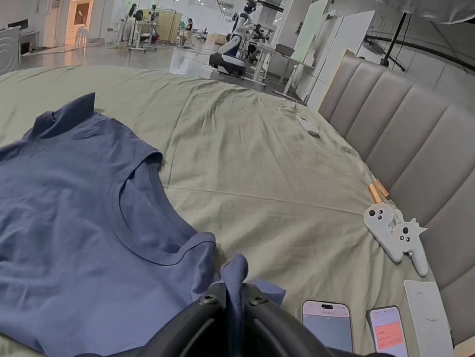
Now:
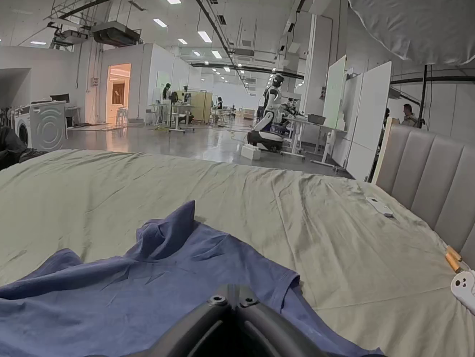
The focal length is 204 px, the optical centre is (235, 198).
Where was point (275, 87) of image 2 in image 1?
[246, 12]
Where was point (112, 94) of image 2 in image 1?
[75, 14]
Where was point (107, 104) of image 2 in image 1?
[68, 25]
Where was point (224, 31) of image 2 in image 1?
out of view
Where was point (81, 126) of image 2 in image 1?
[39, 51]
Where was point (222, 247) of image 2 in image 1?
[103, 129]
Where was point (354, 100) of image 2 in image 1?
[328, 40]
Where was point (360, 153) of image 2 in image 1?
[321, 90]
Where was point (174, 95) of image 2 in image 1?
[140, 13]
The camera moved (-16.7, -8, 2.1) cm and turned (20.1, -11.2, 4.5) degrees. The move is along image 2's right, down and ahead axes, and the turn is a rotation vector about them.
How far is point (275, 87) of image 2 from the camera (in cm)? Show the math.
In image 1: (246, 12)
Lens distortion: too large to triangulate
Depth ≈ 365.6 cm
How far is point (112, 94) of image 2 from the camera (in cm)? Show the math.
In image 1: (75, 14)
Lens distortion: too large to triangulate
Depth ≈ 599.8 cm
